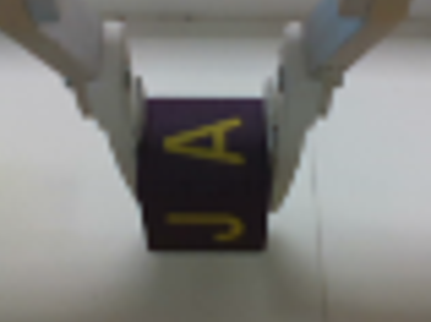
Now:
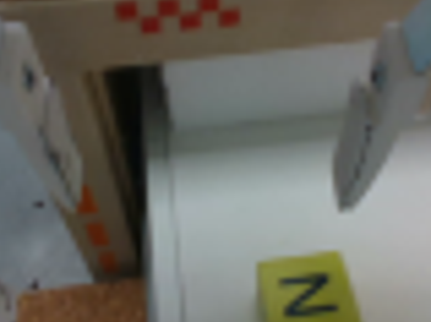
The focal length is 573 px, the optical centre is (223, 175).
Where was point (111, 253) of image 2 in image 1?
out of view
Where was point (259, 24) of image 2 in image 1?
out of view
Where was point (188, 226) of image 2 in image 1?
out of view
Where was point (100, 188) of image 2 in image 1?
out of view
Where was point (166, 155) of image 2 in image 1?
out of view
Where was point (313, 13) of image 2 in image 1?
out of view
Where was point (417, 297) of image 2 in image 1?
[61, 184]
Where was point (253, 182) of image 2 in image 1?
out of view
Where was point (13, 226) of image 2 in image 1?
out of view
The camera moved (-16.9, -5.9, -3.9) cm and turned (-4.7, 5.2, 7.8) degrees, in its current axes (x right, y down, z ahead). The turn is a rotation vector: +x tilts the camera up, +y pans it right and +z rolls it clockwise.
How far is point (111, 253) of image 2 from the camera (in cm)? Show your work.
In image 1: out of view, so can't triangulate
Depth by eye ≈ 38.4 cm
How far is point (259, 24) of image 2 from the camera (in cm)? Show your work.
In image 1: out of view, so can't triangulate
Depth by eye ≈ 23.3 cm
